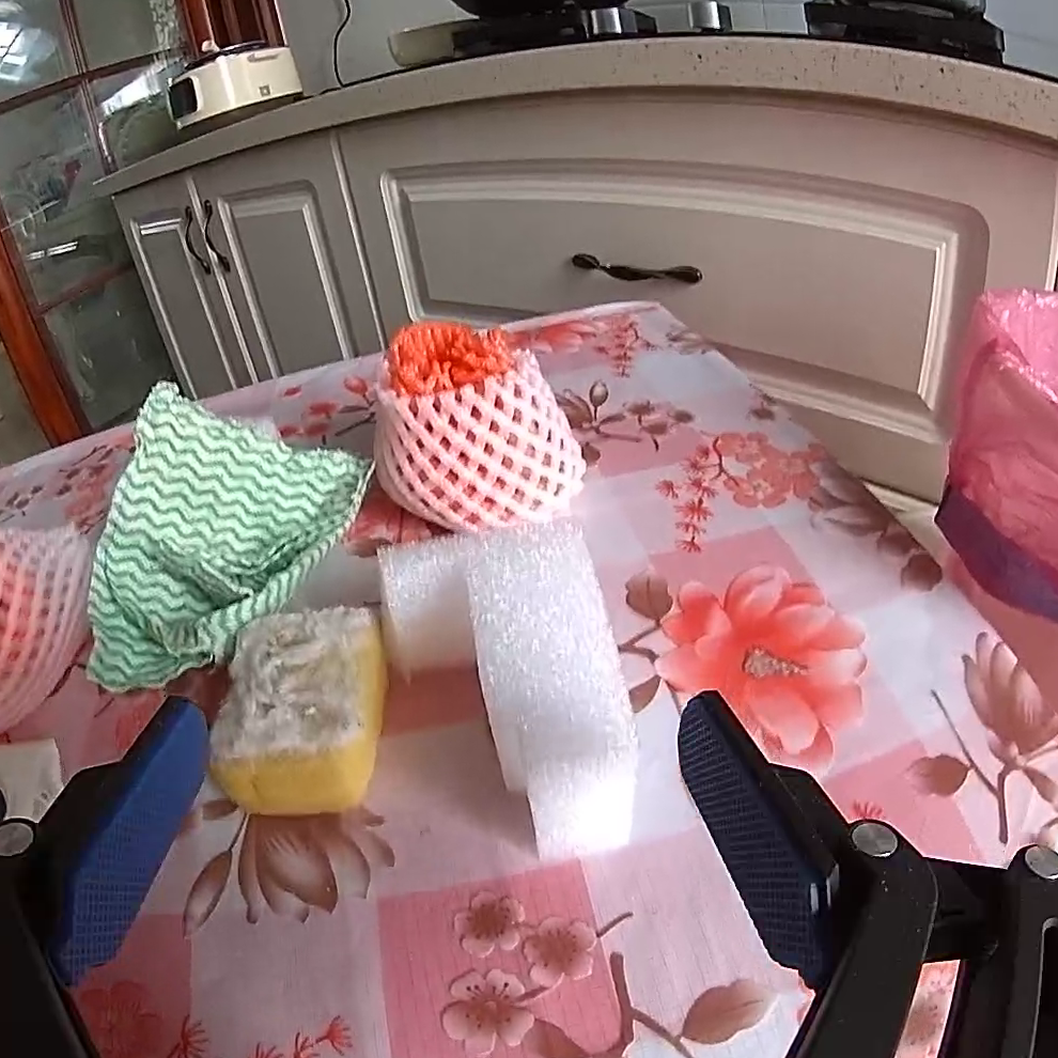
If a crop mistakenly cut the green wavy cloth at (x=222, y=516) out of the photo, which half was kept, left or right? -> right
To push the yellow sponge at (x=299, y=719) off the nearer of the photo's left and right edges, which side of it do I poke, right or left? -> right
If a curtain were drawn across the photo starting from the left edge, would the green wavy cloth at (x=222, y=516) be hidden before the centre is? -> yes
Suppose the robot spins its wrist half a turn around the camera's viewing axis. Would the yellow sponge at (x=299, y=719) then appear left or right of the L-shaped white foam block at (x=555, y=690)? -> right
